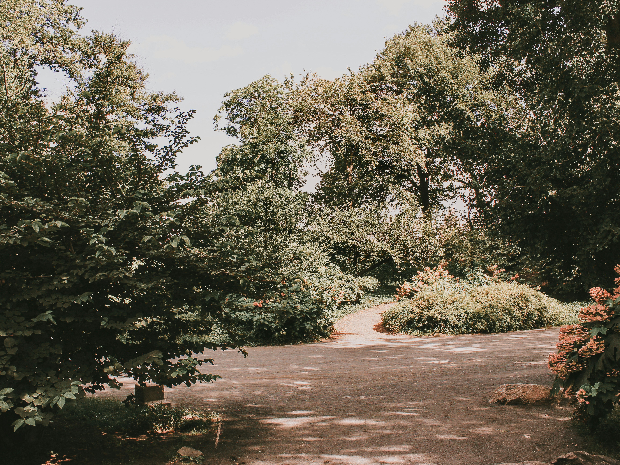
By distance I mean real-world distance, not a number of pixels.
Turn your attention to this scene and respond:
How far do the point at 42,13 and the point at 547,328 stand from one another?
25189mm

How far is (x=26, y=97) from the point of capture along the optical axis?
4.51 metres

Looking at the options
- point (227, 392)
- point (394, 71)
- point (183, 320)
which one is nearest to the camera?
point (183, 320)

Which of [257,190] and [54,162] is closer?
[54,162]

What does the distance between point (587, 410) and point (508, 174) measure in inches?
130

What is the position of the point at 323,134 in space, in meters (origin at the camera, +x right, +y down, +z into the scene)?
(0.82, -5.90, 25.45)

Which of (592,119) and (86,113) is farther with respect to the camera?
(592,119)

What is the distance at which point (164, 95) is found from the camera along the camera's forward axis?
26.2 metres

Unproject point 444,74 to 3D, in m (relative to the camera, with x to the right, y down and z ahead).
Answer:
(5.08, -5.95, 15.88)

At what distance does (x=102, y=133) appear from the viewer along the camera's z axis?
4.09 metres

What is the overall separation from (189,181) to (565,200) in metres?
4.42

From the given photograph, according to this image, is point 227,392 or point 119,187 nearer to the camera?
point 119,187

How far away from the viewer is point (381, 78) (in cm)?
2494

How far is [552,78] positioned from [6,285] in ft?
21.3

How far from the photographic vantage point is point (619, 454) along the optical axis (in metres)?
3.55

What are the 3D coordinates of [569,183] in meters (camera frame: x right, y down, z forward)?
(3.41, -0.65, 5.54)

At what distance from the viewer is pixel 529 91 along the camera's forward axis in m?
7.35

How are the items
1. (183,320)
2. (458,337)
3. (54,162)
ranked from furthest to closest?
(458,337), (183,320), (54,162)

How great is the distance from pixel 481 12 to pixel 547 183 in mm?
4098

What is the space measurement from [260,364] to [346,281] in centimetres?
1005

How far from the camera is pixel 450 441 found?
4216mm

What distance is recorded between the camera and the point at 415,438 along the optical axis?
437 cm

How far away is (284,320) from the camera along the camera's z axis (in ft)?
37.3
